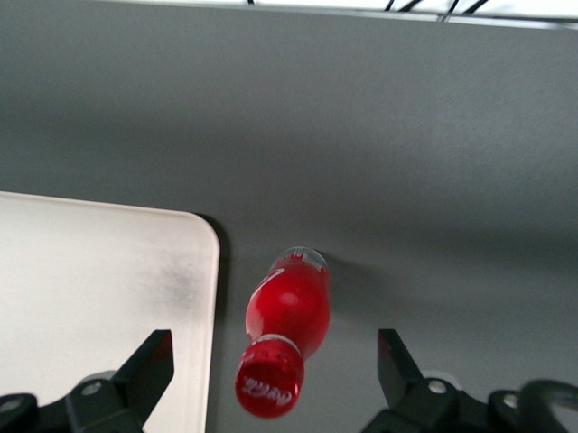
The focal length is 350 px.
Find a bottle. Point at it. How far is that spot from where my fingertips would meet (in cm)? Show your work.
Where the fingertips would meet: at (271, 336), depth ≈ 15.5 cm
Bottle: at (287, 308), depth ≈ 18.4 cm
Ahead = object depth − fingertip depth = 18.4 − 15.5 = 2.9 cm
Right of the fingertips ≈ 0.7 cm
Down from the fingertips ≈ -0.5 cm
Distance = √(ahead² + right² + down²) = √(2.9² + 0.7² + (-0.5)²) = 3.0 cm
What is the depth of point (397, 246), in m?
0.31
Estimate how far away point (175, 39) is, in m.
0.31
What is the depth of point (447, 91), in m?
0.30
